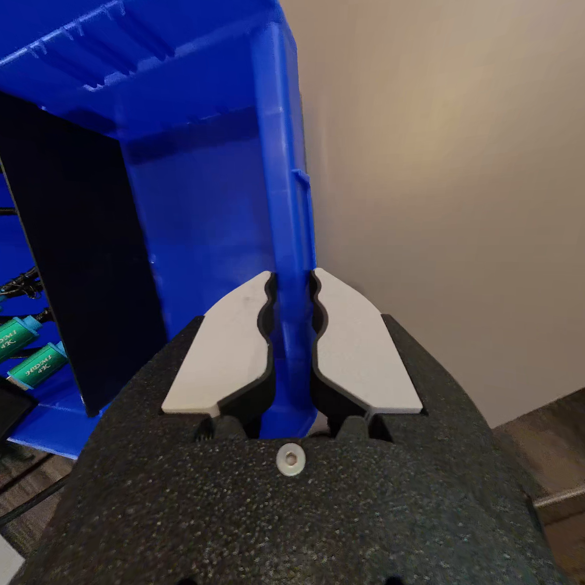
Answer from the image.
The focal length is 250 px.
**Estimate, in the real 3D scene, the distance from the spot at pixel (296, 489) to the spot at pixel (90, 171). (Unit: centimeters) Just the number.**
22.2

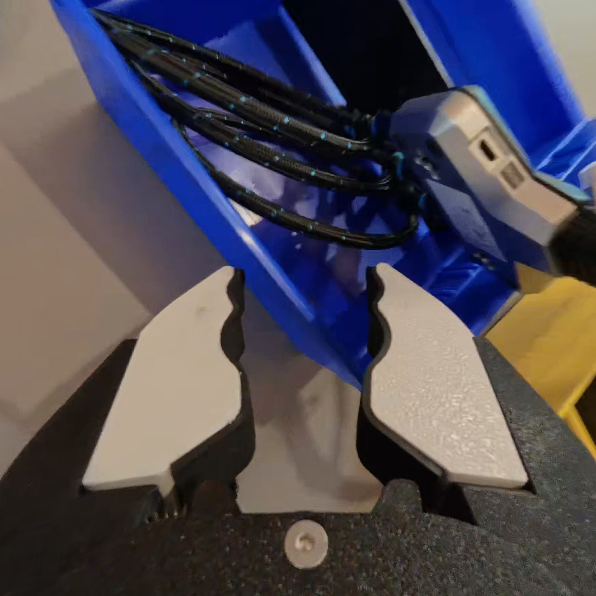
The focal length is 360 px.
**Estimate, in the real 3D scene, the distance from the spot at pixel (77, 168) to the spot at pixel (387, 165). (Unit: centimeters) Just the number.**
16.1

